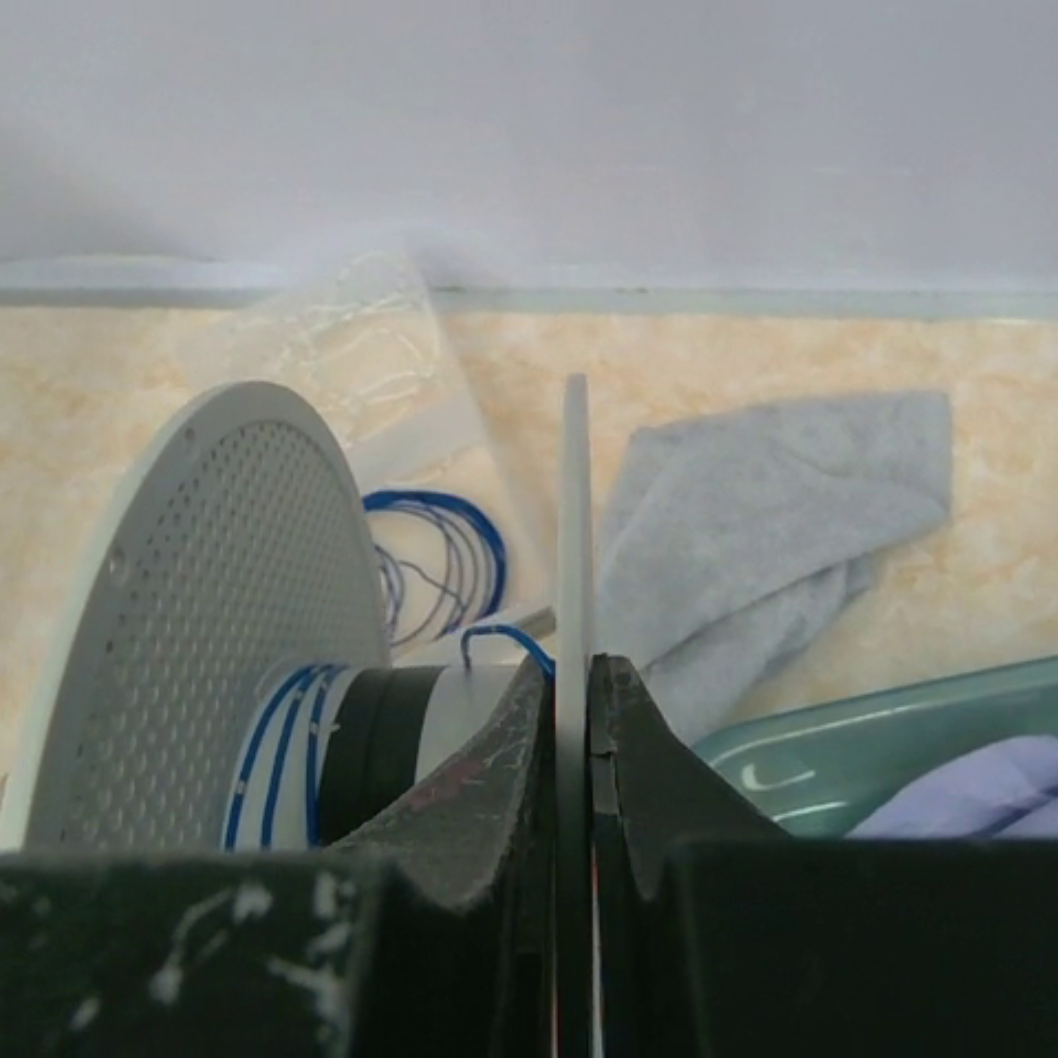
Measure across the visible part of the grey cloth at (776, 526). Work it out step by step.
Real size ≈ 14.5 cm
Edges: (681, 421), (845, 603)
Size in the image = √((845 − 681)² + (603 − 421)²) = 245 px
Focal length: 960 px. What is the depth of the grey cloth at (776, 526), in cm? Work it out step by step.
Distance = focal length × real size / size in the image = 960 × 14.5 / 245 = 56.8 cm
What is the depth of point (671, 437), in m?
0.563
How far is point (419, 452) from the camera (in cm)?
62.2
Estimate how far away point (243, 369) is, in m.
0.666
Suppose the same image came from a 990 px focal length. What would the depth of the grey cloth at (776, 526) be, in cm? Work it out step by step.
Distance = focal length × real size / size in the image = 990 × 14.5 / 245 = 58.6 cm
